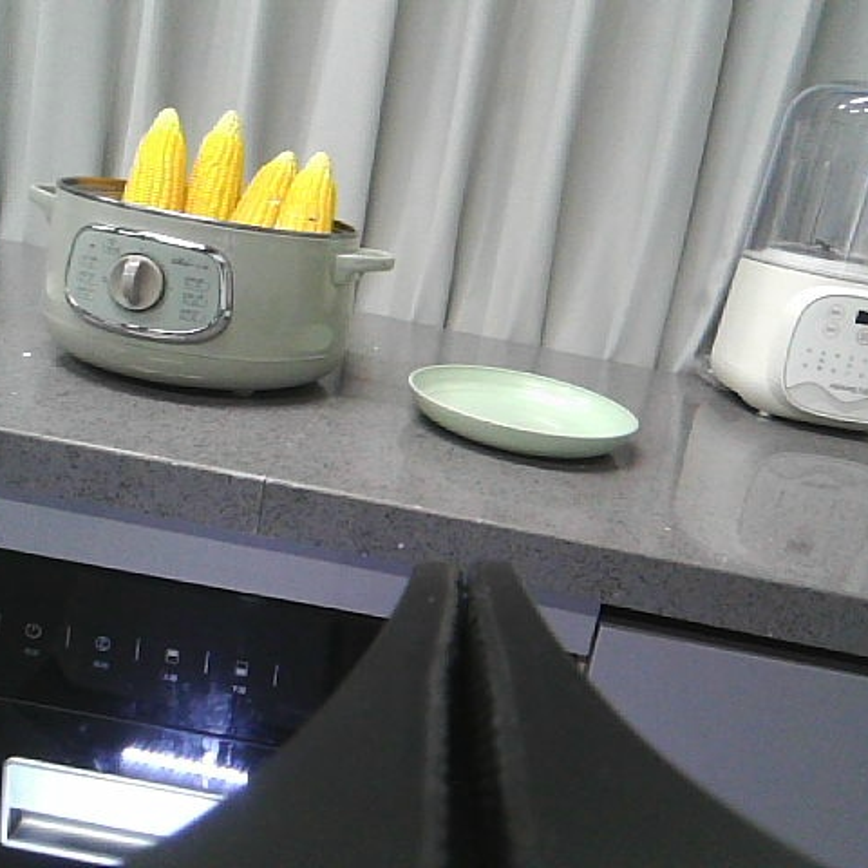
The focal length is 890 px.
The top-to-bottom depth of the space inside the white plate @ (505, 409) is 24 mm.
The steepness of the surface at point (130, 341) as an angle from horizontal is 74 deg.
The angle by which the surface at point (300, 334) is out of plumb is 3 deg.
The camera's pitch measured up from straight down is 72 deg.
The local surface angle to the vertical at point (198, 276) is 9 deg.
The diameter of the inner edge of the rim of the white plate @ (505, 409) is 184 mm.
